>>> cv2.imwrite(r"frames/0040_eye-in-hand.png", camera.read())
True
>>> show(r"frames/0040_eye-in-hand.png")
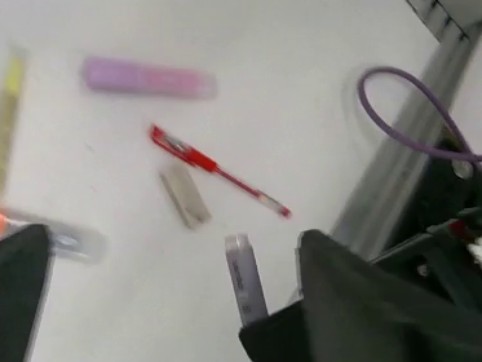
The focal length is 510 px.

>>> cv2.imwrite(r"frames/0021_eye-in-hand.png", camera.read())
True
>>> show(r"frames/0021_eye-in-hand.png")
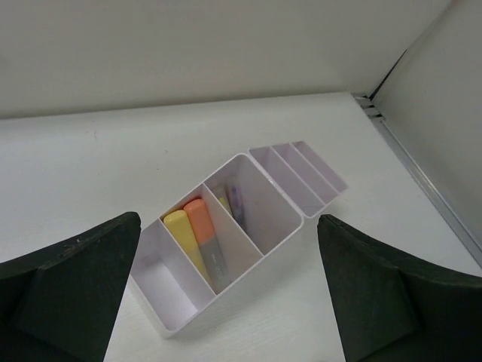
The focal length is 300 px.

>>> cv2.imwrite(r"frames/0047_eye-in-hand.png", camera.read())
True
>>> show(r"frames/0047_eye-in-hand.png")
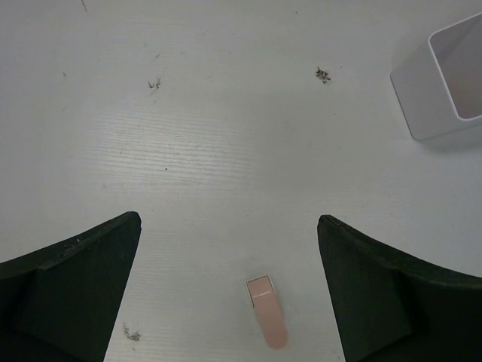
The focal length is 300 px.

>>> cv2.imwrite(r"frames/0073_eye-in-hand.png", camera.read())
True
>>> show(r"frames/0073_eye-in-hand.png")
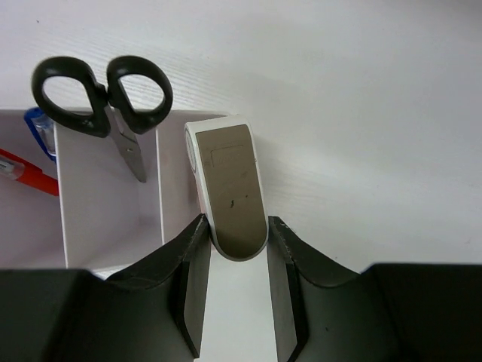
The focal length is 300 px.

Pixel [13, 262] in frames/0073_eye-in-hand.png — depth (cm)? 17.9 centimeters
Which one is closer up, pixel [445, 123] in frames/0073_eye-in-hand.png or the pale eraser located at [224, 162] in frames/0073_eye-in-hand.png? The pale eraser located at [224, 162] in frames/0073_eye-in-hand.png
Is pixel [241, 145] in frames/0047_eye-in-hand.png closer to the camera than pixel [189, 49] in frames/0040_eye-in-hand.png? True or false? True
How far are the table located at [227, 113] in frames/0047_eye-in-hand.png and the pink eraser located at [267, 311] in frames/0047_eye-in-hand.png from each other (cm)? 21.3 centimeters
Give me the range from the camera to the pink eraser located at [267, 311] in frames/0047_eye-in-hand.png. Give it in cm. 27.7 centimeters
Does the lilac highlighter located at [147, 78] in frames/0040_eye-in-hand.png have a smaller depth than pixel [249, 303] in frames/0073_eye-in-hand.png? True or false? False
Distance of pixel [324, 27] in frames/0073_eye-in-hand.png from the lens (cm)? 25.9 centimeters
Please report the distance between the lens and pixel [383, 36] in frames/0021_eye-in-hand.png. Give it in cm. 55.5 centimeters
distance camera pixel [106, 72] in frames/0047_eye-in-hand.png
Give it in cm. 33.6 centimeters
